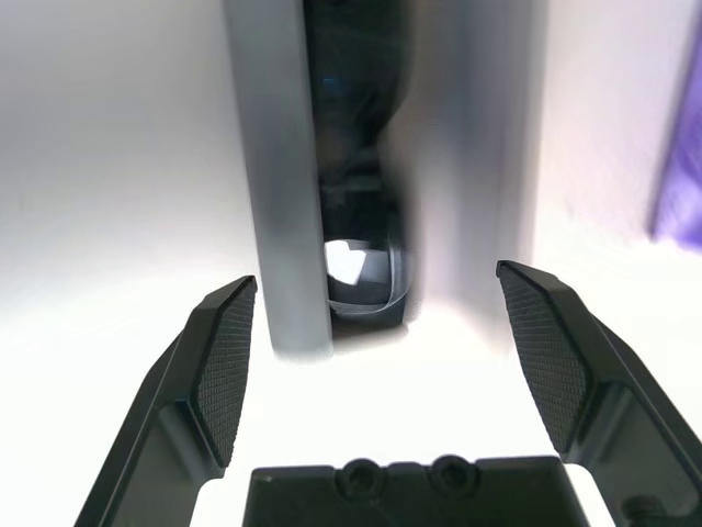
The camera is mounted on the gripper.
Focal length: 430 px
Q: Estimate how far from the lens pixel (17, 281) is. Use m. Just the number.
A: 0.151
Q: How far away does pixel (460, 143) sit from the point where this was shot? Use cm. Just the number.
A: 18.0
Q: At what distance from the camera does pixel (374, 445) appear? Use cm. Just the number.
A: 22.0
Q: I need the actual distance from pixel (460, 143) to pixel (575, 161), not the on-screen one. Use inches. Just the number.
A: 2.5
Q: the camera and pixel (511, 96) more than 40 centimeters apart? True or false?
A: False.
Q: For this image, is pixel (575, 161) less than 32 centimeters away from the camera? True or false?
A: True.
